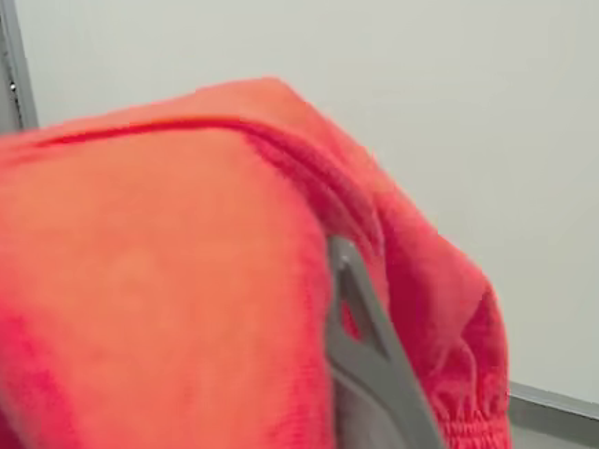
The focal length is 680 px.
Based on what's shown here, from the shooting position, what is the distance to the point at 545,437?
30.43 inches

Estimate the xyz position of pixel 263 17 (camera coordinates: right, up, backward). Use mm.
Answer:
(-35, 202, -653)

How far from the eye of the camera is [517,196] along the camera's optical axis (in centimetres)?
64.0

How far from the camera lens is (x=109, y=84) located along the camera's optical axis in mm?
763

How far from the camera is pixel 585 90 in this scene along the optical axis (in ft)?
1.880

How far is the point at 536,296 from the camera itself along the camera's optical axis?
68.1 cm

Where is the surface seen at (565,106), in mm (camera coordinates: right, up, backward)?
(229, 101, -586)

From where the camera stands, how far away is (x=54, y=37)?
762 millimetres

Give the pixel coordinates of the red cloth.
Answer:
(119, 327)

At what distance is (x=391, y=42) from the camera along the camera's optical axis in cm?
61.6

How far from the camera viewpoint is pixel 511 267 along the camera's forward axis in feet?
2.217
